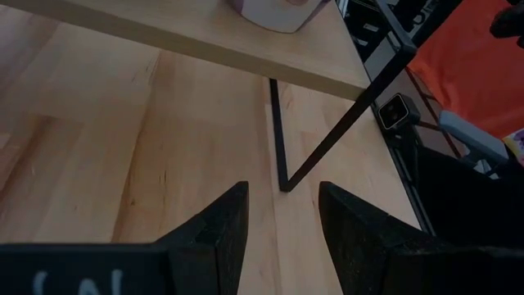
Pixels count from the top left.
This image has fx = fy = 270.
In the pointing direction, the distance still to close between the jaws and the shelf leg located at (278, 134) is 22.2 centimeters.
